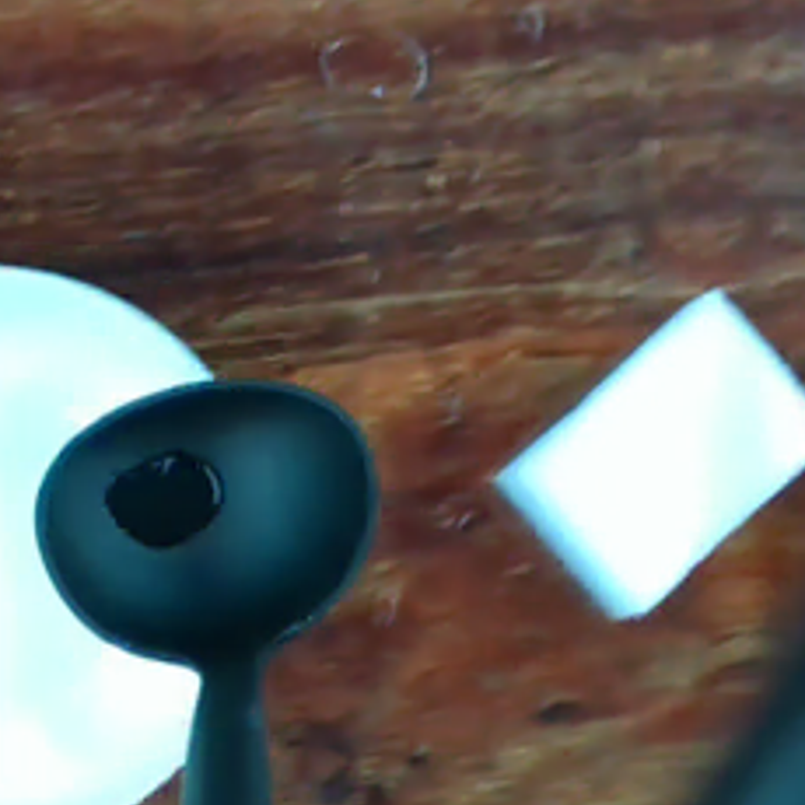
Looking at the white rectangular block, how wide is it? Round it. Tell me briefly. About 7 centimeters.
Give me a length estimate for the white rectangular block. Round it. Tell me briefly. I'd put the white rectangular block at 11 centimeters.
